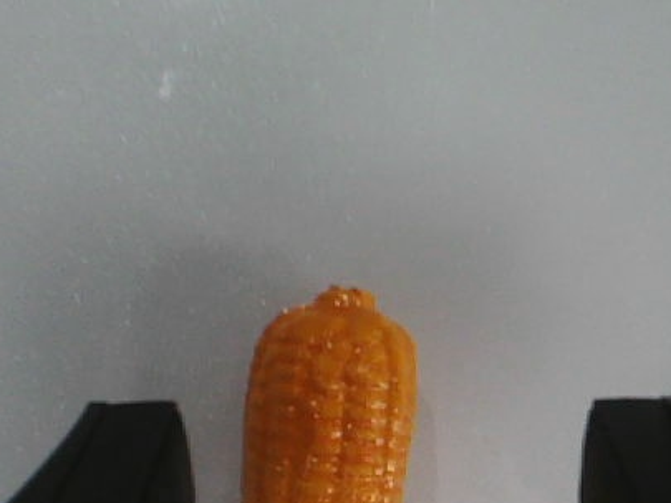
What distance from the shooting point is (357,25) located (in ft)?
0.871

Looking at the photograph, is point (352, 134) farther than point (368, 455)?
Yes

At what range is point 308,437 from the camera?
19.6cm

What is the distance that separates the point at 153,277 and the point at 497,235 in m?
0.107

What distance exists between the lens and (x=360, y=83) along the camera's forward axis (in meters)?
0.262

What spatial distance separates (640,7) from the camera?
26.7 centimetres

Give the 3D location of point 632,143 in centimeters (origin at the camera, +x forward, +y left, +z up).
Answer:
(25.8, -9.5, 3.5)

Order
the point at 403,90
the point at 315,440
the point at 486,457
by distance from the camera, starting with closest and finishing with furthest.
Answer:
the point at 315,440 → the point at 486,457 → the point at 403,90

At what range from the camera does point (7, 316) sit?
24.9cm

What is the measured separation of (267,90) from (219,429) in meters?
0.106

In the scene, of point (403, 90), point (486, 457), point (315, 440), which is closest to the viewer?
point (315, 440)

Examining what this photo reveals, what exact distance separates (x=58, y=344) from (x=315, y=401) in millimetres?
92

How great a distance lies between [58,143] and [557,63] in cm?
16.1

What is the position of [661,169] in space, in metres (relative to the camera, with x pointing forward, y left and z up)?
(0.256, -0.104, 0.026)

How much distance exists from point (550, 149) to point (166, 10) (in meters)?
0.132

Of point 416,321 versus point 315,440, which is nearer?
point 315,440

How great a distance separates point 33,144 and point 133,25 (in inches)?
1.94

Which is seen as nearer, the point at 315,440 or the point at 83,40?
the point at 315,440

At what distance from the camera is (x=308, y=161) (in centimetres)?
25.7

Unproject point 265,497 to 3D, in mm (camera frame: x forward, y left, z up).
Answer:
(197, 17, -59)

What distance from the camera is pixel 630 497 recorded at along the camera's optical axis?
3.71 inches

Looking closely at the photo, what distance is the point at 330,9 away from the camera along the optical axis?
10.50 inches

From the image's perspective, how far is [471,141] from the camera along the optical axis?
258mm
